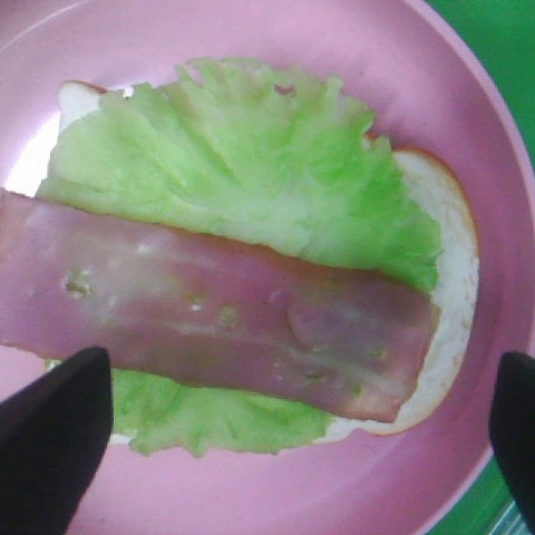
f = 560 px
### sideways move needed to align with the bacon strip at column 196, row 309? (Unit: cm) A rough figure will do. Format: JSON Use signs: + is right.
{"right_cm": -3}

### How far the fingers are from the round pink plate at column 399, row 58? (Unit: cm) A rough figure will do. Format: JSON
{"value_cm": 11}

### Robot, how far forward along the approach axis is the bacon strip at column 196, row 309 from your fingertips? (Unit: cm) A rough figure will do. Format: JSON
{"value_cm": 4}

